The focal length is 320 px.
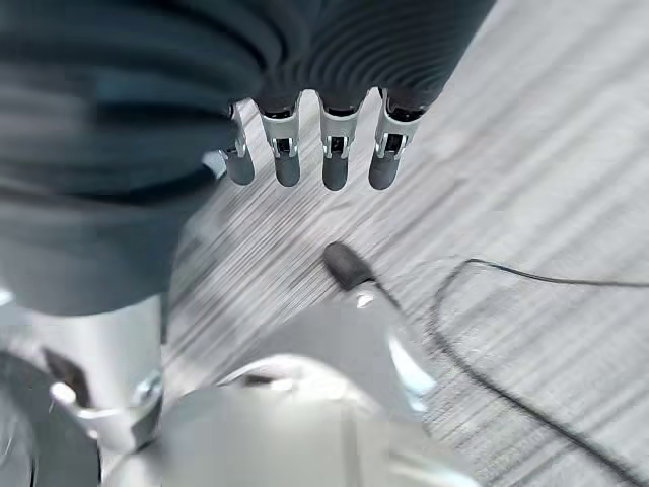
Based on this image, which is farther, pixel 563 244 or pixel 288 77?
pixel 563 244

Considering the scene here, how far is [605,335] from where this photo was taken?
0.473 meters

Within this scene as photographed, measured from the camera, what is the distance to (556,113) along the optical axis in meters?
0.488

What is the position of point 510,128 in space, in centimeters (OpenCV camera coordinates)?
(31.6, -20.5, 50.5)

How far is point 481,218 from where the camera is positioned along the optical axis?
51.7 cm

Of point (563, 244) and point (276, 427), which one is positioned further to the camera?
point (563, 244)

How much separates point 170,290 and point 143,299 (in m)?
0.661

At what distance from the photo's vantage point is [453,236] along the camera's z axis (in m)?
0.528

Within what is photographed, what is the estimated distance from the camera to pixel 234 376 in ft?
0.628

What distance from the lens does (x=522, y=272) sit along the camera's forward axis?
50.2 centimetres

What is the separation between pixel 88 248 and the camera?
50 mm

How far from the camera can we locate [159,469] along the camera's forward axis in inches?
5.06

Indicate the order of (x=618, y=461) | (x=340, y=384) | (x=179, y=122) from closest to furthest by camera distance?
(x=179, y=122), (x=340, y=384), (x=618, y=461)

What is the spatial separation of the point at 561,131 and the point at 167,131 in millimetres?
621

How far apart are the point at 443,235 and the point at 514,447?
1.130 ft

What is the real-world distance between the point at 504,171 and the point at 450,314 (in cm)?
24.0

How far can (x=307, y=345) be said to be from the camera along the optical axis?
0.252 metres

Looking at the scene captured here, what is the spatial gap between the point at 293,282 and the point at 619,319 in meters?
0.501

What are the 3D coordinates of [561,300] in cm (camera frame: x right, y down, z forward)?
(38.4, 6.3, 48.9)

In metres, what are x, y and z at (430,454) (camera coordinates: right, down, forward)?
(0.055, 0.088, 0.146)

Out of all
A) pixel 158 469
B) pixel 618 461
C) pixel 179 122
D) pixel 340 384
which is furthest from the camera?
pixel 618 461

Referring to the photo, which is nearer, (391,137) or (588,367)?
(391,137)

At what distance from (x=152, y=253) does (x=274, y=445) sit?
0.389 feet
